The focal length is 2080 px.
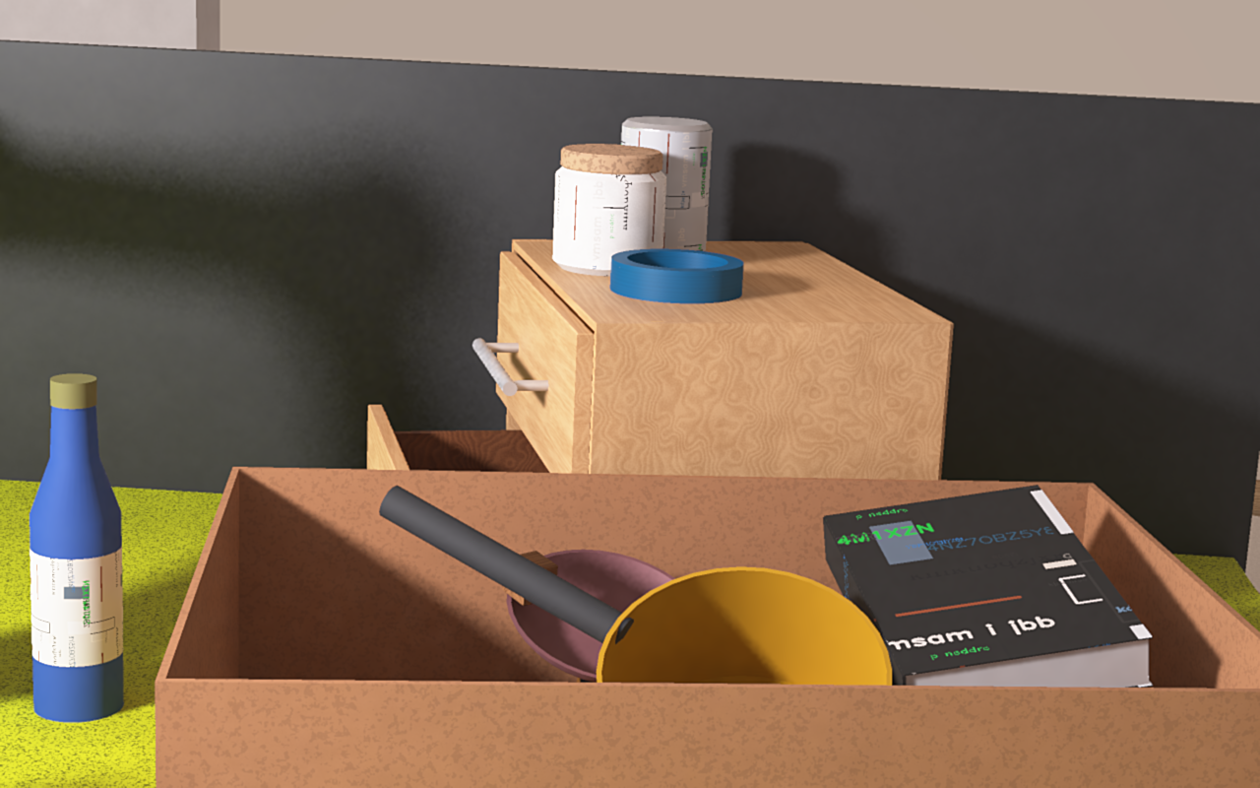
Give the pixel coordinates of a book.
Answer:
[986,594]

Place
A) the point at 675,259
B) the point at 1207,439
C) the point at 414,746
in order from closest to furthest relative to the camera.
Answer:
the point at 414,746 → the point at 675,259 → the point at 1207,439

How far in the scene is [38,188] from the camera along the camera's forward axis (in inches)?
74.66

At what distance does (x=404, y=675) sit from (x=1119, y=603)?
50.7 centimetres

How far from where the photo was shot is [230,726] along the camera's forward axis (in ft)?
3.39

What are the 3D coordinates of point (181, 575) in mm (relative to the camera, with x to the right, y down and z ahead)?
(-369, 150, 1712)

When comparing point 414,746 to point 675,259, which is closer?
point 414,746

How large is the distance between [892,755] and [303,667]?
1.711ft

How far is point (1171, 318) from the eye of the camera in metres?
1.85

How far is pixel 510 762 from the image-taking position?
1.05 m

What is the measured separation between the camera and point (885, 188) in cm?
184.1

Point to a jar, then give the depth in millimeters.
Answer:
[606, 205], 1600 millimeters

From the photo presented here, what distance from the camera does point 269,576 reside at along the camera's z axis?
4.685 ft

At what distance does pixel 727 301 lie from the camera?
153.5 cm

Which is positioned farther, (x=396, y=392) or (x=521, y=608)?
(x=396, y=392)

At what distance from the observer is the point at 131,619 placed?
1606mm

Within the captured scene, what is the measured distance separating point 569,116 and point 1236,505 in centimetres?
69.6

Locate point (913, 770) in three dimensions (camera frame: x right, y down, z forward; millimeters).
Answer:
(146, 194, 1072)

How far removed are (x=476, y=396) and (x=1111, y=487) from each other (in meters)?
0.58
